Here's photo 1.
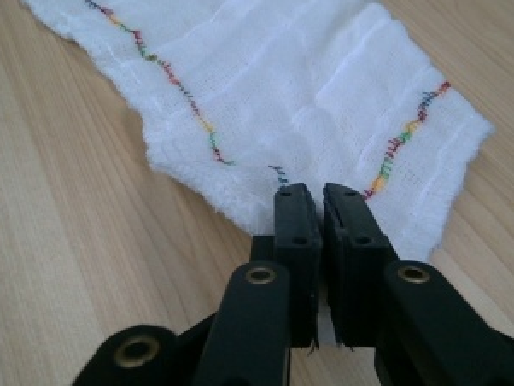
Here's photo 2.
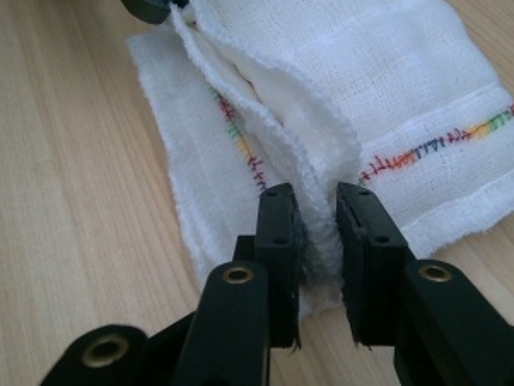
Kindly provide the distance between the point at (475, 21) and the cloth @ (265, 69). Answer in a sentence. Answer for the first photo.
The estimated distance from the cloth @ (265, 69) to the point at (475, 21) is 153 millimetres.
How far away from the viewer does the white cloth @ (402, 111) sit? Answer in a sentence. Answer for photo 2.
Along the camera's viewing axis, the white cloth @ (402, 111) is 114 millimetres out.
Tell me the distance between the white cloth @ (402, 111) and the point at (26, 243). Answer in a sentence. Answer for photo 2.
Measured point to point, the white cloth @ (402, 111) and the point at (26, 243) are 138 millimetres apart.
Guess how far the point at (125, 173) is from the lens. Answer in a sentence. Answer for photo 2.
Seen from the camera, the point at (125, 173) lies at a depth of 150 millimetres.
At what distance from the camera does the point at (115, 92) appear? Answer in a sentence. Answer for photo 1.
Along the camera's viewing axis, the point at (115, 92) is 189 millimetres out.
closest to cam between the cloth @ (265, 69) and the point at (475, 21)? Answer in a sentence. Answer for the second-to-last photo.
From the camera's viewpoint, the closer of the cloth @ (265, 69) and the point at (475, 21) is the cloth @ (265, 69).
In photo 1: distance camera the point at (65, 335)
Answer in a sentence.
The estimated depth of the point at (65, 335) from the camera is 136 millimetres.
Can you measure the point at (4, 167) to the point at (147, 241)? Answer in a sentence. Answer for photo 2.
From the point at (4, 167) to the point at (147, 241) it is 68 millimetres.
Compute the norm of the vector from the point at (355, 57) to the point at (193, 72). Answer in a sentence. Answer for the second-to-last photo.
Going straight from the point at (355, 57) to the point at (193, 72) covers 89 millimetres.
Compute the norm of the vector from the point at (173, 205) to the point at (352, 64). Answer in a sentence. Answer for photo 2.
From the point at (173, 205) to the point at (352, 64) it is 81 millimetres.
